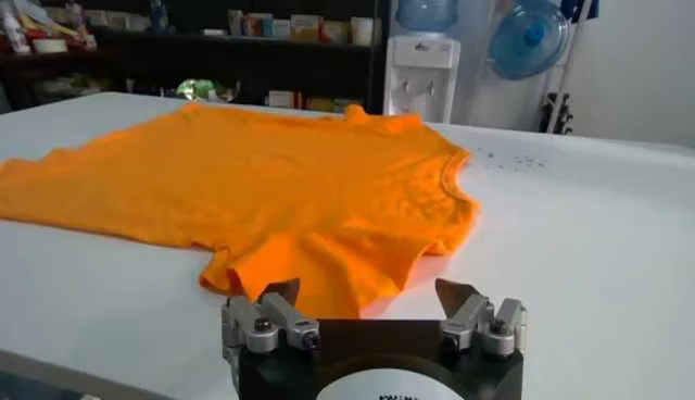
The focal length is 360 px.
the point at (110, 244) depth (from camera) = 31.7cm
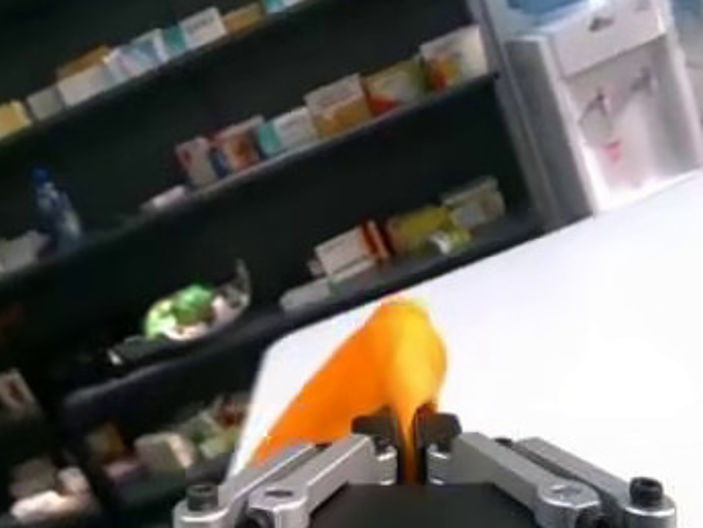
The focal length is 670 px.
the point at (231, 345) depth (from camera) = 174.4cm
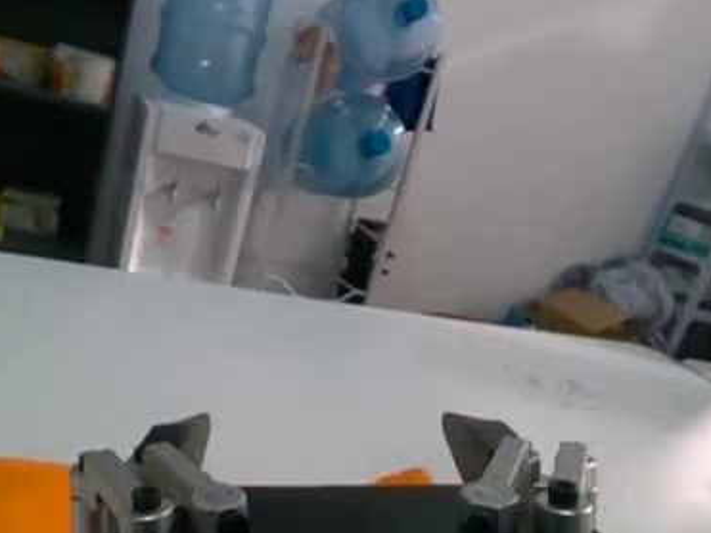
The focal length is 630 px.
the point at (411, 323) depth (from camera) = 72.2cm
